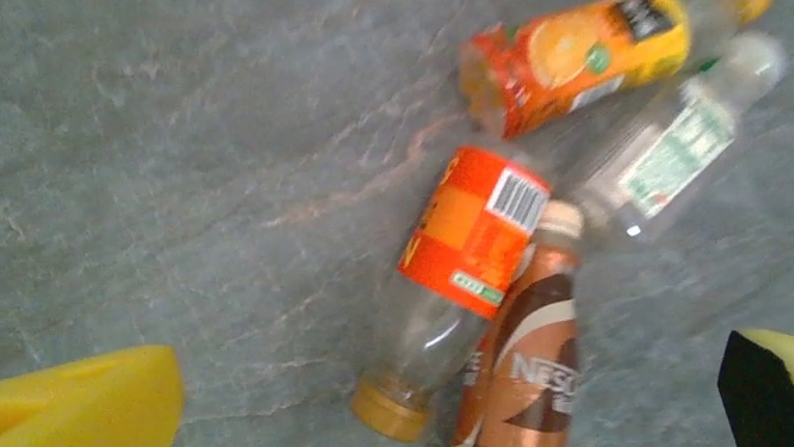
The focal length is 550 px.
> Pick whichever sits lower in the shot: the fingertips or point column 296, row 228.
The fingertips.
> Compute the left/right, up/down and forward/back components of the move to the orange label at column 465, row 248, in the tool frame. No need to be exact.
Right: 0.01 meters / down: 0.09 meters / forward: 0.16 meters.
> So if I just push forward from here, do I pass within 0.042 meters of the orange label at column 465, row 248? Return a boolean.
False
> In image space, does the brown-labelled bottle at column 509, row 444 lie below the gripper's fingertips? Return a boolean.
True.
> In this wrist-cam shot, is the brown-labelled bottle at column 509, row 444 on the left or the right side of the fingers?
Right.
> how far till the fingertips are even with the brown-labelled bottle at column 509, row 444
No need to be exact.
0.10 meters.
